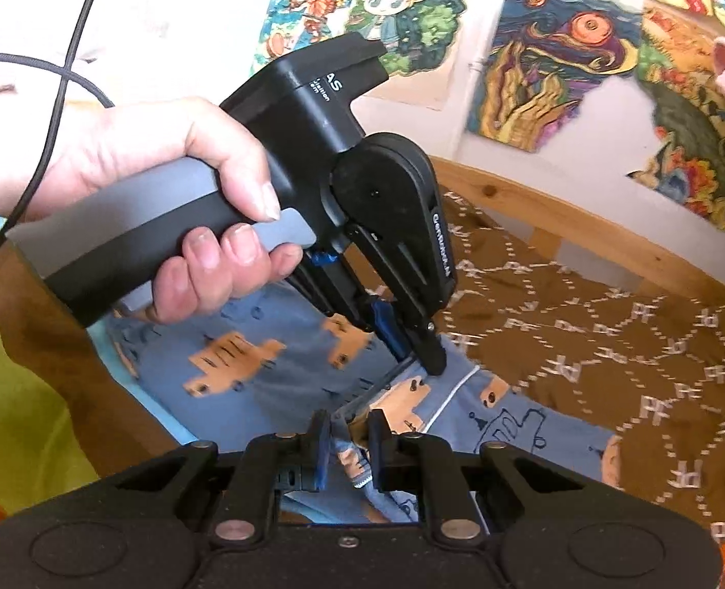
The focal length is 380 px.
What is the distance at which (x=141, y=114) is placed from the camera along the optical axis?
0.379 feet

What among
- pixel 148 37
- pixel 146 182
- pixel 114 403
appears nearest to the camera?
pixel 146 182

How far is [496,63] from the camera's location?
0.555 m

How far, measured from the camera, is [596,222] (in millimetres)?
484

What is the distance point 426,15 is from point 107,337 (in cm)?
73.7

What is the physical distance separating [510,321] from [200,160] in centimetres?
32.7

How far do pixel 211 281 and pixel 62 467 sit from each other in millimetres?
120

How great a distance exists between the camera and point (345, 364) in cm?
29.0

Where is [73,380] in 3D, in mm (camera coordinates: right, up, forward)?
(-171, -47, 175)

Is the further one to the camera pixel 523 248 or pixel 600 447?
pixel 523 248

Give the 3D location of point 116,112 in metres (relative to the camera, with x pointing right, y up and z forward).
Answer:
(-0.091, 0.071, 0.111)

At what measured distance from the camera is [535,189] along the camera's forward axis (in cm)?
52.6

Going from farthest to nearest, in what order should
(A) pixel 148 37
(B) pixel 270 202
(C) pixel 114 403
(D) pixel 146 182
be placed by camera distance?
(A) pixel 148 37 > (C) pixel 114 403 > (B) pixel 270 202 > (D) pixel 146 182

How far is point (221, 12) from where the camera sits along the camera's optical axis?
0.814 meters

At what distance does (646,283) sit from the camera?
0.455 meters

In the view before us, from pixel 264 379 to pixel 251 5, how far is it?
3.253 ft

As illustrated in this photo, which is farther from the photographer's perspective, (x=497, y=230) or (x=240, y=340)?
(x=497, y=230)

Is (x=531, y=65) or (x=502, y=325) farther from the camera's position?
(x=531, y=65)

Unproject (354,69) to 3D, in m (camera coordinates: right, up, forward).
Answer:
(-0.003, 0.107, 0.159)

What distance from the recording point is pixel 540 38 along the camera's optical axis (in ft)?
1.658

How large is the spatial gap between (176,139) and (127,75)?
1444mm

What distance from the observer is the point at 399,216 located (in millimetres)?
163

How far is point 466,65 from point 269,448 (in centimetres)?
69.9
